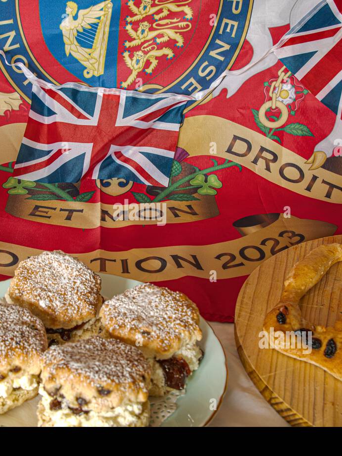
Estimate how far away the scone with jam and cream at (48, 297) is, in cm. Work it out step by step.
Endpoints: (5, 298), (103, 298)
True span: about 7.4 cm
Span in pixels = 103 - 5 = 98 px
Focal length: about 520 px
Distance from the camera = focal length * true span / span in pixels = 520 * 7.4 / 98 = 39.3 cm
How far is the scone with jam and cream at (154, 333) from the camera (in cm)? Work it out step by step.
Endpoints: (151, 284), (152, 389)
True span: about 7.5 cm
Span in pixels = sqrt((152 - 151)^2 + (389 - 284)^2) = 105 px
Distance from the camera = focal length * true span / span in pixels = 520 * 7.5 / 105 = 37.1 cm
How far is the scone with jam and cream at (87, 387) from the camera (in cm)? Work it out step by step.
Endpoints: (39, 383), (151, 383)
True span: about 6.8 cm
Span in pixels = 151 - 39 = 112 px
Distance from the camera = focal length * true span / span in pixels = 520 * 6.8 / 112 = 31.6 cm
